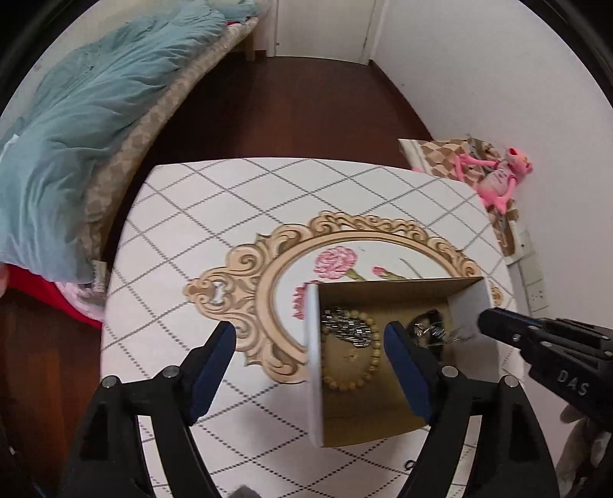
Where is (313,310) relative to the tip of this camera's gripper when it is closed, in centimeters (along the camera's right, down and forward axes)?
(0.4, -0.1, 2.8)

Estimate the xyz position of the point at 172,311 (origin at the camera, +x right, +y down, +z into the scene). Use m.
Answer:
(-0.141, 0.053, 0.212)

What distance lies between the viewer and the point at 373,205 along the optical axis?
29.1cm

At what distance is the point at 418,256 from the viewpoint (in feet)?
0.879

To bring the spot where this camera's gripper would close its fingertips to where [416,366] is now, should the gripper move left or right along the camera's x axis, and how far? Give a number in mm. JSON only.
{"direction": "right", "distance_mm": 42}

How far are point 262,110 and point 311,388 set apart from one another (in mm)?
1327

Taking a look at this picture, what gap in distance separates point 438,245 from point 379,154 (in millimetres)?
895

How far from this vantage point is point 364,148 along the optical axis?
101.8 cm

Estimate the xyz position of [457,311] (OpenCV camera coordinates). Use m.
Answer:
(0.168, 0.058, 0.222)

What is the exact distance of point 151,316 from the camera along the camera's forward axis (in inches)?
8.09

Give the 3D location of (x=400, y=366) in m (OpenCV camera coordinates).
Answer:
(0.041, 0.046, 0.090)

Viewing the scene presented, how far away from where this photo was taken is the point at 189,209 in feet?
0.860

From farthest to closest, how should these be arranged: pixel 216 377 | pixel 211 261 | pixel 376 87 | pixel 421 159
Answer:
pixel 376 87 → pixel 421 159 → pixel 211 261 → pixel 216 377

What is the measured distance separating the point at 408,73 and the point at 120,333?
1.799 m

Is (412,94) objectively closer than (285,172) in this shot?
No

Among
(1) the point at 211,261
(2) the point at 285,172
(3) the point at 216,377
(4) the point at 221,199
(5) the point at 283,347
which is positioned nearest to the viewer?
(3) the point at 216,377

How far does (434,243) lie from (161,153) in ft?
3.839

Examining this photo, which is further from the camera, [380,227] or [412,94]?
[412,94]

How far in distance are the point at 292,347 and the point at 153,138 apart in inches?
20.97

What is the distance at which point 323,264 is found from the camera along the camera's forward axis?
0.822 feet

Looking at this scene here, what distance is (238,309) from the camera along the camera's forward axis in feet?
0.728

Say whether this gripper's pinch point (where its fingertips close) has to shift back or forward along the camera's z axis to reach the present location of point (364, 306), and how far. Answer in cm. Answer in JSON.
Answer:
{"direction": "forward", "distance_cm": 9.5}

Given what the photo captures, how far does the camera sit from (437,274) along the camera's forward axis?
26.1 centimetres

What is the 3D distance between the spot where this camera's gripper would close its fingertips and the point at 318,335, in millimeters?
27

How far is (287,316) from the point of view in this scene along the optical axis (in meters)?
0.225

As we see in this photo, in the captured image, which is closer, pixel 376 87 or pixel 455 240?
pixel 455 240

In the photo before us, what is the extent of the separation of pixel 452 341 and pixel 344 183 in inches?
9.57
